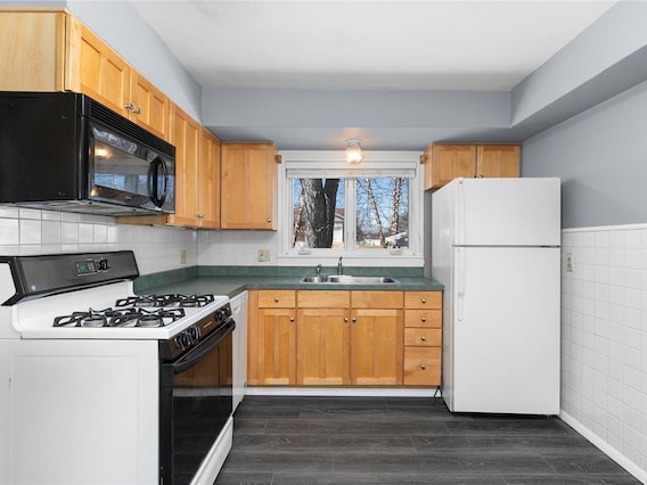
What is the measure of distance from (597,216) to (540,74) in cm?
95

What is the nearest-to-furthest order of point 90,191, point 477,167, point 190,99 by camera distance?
point 90,191
point 190,99
point 477,167

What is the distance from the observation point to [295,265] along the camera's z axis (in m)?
3.87

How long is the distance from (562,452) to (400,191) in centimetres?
237

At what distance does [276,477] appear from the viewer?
85.8 inches

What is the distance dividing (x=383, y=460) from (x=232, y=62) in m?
2.54

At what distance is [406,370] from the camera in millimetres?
3182

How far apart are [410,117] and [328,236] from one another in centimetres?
136

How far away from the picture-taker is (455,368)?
2847 mm

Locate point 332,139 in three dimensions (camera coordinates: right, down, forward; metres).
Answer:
(0.07, -0.85, 3.47)

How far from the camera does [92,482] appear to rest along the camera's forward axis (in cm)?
155

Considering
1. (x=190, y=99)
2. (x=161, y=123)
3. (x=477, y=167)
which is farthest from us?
(x=477, y=167)

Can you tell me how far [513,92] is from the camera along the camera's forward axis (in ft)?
9.90

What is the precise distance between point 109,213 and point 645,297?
2790 mm

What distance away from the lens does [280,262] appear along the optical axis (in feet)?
12.8

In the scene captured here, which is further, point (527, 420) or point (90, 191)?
point (527, 420)

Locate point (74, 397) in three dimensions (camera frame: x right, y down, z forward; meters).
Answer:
(-0.90, 0.56, 1.55)

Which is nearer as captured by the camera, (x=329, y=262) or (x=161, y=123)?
(x=161, y=123)

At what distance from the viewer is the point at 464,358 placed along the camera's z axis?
112 inches

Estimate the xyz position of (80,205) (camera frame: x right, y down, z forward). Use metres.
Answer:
(-1.01, -0.15, 1.79)

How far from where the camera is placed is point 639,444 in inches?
83.4

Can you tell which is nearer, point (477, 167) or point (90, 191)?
point (90, 191)

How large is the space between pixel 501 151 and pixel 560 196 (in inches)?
30.0
